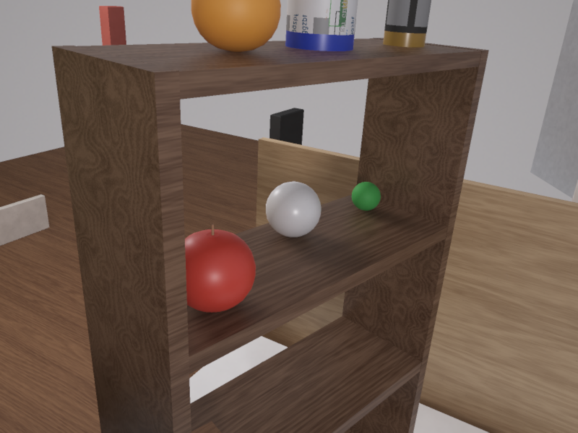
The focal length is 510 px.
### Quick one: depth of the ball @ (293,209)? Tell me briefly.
Depth: 58.1 centimeters.

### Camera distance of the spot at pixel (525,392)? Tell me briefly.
Depth: 94.1 centimeters.

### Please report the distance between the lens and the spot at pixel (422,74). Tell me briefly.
Roughly 64.6 centimeters.

